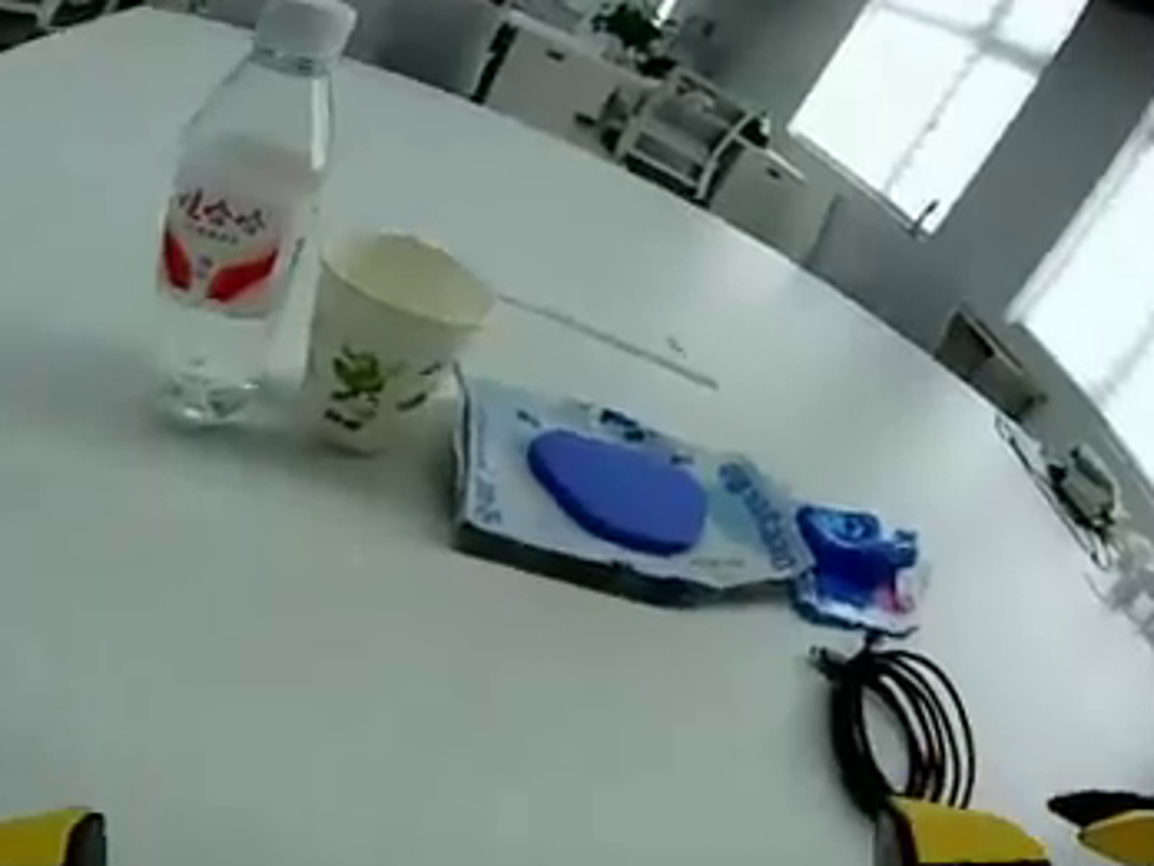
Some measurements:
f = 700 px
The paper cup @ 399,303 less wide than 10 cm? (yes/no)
Yes
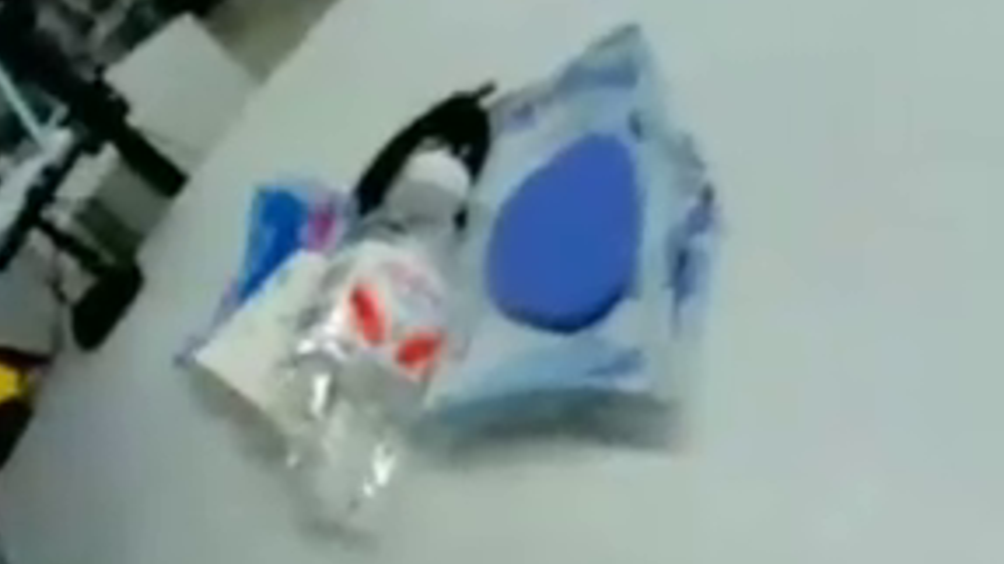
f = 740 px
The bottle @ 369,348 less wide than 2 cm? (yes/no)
No
